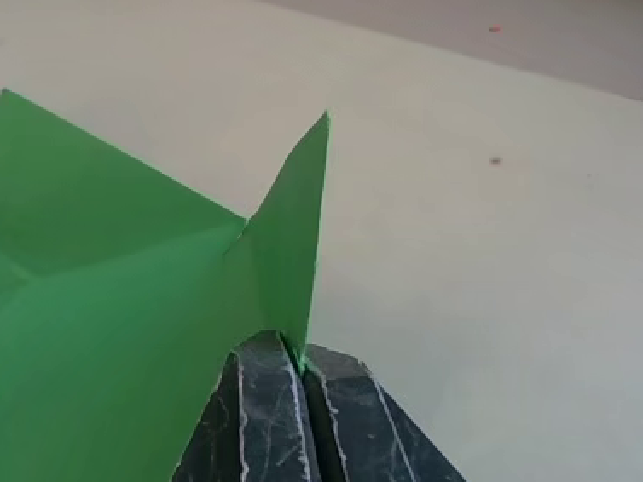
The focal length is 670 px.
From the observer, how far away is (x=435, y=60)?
0.267 m

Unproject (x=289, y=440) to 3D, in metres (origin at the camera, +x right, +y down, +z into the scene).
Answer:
(-0.003, 0.020, 0.067)

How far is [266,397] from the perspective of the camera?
7.3 cm

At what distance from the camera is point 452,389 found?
0.154 metres

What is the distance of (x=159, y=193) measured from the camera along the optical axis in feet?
0.602

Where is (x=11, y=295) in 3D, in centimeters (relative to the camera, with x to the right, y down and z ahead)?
(-8.3, 1.4, 16.9)

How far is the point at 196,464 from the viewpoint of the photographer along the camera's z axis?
2.62 inches

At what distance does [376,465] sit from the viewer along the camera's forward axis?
0.065 m

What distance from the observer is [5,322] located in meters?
0.163

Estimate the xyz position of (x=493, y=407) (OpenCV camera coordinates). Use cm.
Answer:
(3.8, 3.7, 15.0)

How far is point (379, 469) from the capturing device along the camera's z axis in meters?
0.065

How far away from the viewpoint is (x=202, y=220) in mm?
181
